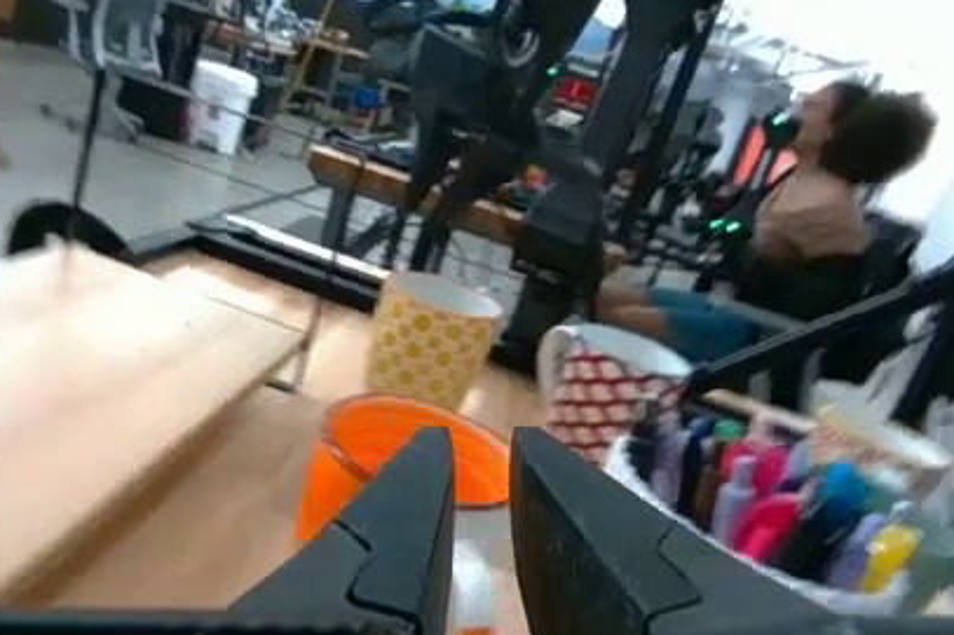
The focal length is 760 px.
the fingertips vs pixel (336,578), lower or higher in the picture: higher
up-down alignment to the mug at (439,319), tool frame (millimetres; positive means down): 110
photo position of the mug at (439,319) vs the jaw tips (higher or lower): higher
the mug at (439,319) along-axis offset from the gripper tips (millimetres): 380
